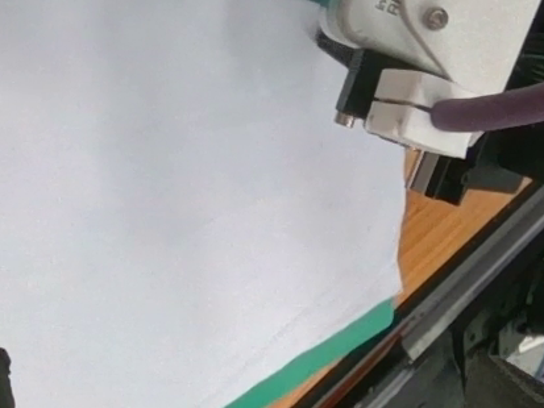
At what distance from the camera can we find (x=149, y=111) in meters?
0.33

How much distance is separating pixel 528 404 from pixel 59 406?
0.25 metres

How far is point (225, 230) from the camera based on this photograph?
1.241ft

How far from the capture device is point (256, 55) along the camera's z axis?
14.31 inches

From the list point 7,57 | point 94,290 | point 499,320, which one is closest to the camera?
point 7,57

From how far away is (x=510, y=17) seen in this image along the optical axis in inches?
7.85

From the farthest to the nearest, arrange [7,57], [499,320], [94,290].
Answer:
[499,320]
[94,290]
[7,57]

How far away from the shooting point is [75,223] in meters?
0.31

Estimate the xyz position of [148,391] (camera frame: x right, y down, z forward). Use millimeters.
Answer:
(-54, 82, 365)

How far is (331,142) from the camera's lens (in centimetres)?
42.0

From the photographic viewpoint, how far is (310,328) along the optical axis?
17.62 inches

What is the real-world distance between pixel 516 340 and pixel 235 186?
0.34 meters

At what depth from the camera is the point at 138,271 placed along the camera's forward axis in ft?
1.13

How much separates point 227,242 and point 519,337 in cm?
33.1

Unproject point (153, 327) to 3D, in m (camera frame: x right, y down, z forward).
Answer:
(-0.051, 0.052, 0.358)

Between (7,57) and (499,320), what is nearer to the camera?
(7,57)

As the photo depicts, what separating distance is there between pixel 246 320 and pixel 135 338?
69mm

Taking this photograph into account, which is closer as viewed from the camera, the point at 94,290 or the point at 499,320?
the point at 94,290

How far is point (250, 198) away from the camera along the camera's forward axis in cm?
38.6

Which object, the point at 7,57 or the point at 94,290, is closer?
the point at 7,57

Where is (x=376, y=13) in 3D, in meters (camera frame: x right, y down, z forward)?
(0.023, -0.042, 0.196)

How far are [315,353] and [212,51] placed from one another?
7.37 inches

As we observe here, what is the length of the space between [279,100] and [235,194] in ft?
0.15
